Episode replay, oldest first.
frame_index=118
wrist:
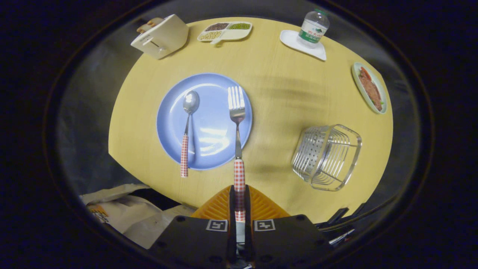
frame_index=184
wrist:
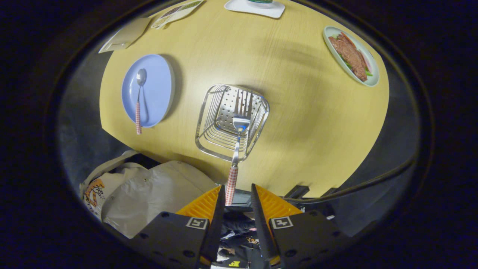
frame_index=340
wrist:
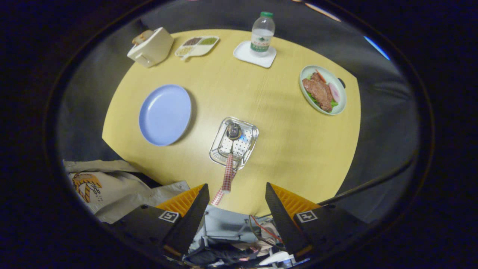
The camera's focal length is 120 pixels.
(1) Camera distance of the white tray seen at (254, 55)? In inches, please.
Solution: ~12.3 inches
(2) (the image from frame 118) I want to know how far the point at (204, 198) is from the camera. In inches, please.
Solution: ~10.4 inches
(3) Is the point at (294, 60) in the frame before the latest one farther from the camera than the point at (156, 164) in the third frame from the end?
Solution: no
